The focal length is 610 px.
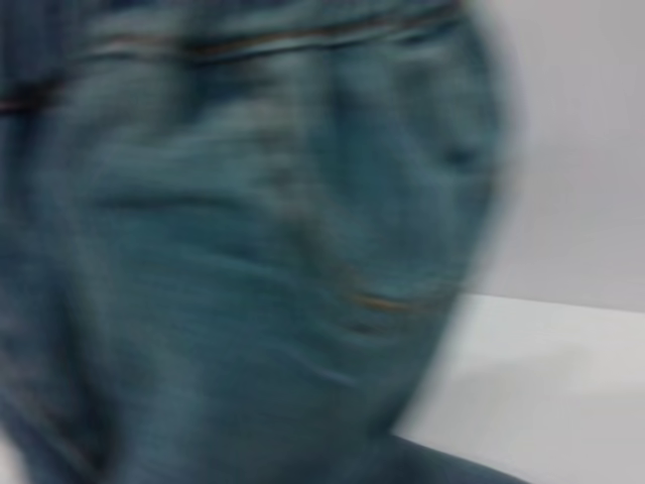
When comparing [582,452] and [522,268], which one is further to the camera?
[522,268]

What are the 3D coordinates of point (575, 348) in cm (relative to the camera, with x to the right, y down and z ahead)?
(13.9, 5.9, 34.7)

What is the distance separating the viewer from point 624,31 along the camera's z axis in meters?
0.287

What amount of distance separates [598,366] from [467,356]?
75 millimetres

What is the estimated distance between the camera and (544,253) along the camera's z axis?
1.246ft

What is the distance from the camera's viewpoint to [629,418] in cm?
28.8

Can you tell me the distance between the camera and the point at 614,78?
0.985ft

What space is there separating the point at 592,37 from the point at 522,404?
7.35 inches

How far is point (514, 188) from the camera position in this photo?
370 mm

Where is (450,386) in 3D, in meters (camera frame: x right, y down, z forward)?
(0.070, 0.082, 0.353)

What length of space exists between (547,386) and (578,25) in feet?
0.603

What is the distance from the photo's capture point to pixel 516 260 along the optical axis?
0.397 metres

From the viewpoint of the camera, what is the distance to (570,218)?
1.167ft

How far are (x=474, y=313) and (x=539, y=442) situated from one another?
0.130 meters

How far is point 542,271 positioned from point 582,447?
131 millimetres

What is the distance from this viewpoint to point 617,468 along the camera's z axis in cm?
26.6

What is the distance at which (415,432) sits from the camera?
0.328 meters

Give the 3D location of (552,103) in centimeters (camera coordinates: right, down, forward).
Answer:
(11.9, -7.5, 32.8)

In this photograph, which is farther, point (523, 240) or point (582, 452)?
point (523, 240)

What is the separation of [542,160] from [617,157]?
4.1cm
